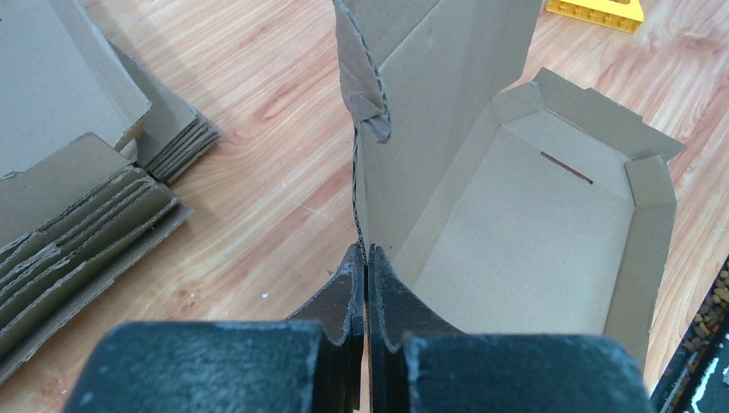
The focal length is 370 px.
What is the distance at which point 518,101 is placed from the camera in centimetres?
31.5

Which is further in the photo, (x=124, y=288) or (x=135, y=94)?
(x=124, y=288)

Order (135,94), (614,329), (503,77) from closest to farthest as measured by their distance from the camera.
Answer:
(135,94), (614,329), (503,77)

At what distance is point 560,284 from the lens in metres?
0.27

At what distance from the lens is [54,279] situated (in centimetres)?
20.4

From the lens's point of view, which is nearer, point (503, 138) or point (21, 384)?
point (21, 384)

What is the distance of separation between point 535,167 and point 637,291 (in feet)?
0.38

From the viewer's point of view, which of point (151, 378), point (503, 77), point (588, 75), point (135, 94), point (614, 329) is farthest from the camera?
point (588, 75)

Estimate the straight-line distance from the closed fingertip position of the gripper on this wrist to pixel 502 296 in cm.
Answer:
15.1

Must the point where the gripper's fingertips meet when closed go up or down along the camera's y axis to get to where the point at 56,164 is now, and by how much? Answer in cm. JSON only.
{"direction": "up", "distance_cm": 4.1}

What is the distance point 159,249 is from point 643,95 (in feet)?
1.48

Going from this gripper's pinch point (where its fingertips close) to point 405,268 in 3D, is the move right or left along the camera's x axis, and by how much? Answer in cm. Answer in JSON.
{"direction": "right", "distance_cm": 2.5}

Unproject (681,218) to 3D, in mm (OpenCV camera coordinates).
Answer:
(256, 7, 302)

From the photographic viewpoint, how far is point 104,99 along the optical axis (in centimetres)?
25.5

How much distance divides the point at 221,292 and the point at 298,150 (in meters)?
0.13

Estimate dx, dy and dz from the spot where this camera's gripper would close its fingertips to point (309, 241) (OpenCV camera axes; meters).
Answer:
(-0.045, 0.006, 0.132)

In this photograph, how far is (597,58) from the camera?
14.72 inches

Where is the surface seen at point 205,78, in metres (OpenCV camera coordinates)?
(-0.153, -0.121, 0.340)

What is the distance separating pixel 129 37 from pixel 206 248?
0.791ft

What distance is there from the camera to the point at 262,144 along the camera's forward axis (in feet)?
1.03

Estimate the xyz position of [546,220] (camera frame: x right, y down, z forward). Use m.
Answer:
(0.136, 0.008, 0.288)

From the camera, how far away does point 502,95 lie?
1.019ft

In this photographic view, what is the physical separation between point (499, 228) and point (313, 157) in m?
0.16

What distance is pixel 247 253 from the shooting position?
27.5 cm

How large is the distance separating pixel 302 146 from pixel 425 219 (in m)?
0.12

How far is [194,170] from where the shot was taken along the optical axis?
0.988ft

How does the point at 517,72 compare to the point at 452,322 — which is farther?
the point at 517,72
